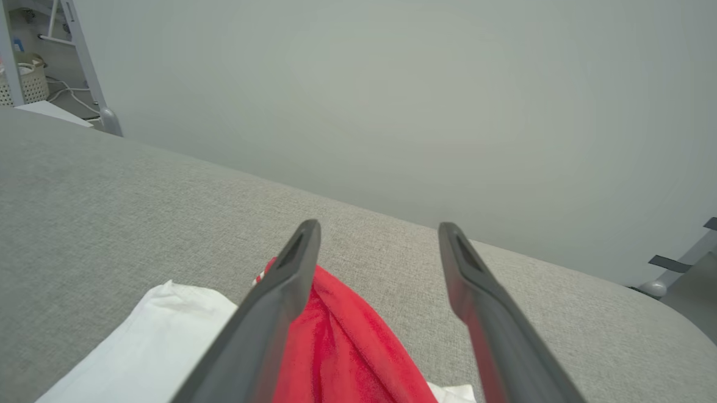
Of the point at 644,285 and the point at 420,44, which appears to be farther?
the point at 644,285

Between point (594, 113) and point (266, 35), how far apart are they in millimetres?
487

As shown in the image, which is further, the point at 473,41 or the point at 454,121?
the point at 454,121

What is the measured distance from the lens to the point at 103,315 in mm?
189

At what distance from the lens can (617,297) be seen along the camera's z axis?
297 millimetres

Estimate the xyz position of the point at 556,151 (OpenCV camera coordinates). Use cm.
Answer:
(28.8, -7.3, 42.4)

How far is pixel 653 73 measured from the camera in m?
0.336

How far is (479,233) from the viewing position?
542mm

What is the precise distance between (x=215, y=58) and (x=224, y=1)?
0.317 ft

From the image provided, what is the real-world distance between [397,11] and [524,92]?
20.2cm

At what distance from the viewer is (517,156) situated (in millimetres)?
446

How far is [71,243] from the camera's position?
22.8 centimetres

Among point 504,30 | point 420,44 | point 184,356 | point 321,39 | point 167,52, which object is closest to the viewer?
point 184,356

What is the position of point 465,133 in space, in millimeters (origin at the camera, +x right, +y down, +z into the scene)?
(164, -104, 451)

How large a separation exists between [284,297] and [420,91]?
1.384ft

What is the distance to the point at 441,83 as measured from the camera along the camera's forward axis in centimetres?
42.3

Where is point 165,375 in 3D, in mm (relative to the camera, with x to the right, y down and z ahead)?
(-108, 97, 167)

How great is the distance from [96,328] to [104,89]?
0.696 meters

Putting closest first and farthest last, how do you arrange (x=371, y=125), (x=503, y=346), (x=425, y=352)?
(x=503, y=346), (x=425, y=352), (x=371, y=125)

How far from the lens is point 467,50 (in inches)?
15.33

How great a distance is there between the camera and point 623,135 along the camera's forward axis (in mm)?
384

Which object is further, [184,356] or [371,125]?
[371,125]

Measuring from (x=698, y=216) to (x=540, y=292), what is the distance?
0.365 meters
